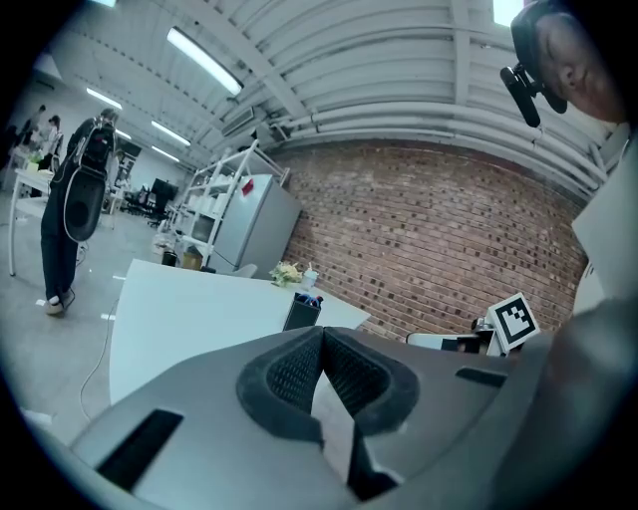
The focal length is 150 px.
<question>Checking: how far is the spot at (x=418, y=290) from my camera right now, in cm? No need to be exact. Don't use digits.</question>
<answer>One hundred four centimetres.</answer>
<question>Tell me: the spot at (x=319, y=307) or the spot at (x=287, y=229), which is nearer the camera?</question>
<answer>The spot at (x=319, y=307).</answer>
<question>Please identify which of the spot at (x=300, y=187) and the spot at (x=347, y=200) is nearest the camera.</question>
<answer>The spot at (x=347, y=200).</answer>
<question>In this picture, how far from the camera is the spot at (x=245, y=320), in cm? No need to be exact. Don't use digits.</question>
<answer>Forty-three centimetres.</answer>
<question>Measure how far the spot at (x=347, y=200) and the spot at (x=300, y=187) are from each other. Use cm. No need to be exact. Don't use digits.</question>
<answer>Seventy-one centimetres.</answer>
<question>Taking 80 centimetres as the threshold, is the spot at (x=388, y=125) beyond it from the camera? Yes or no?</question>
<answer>Yes.</answer>
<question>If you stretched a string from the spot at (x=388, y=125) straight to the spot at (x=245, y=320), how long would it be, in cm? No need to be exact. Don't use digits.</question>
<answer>One hundred ninety-nine centimetres.</answer>
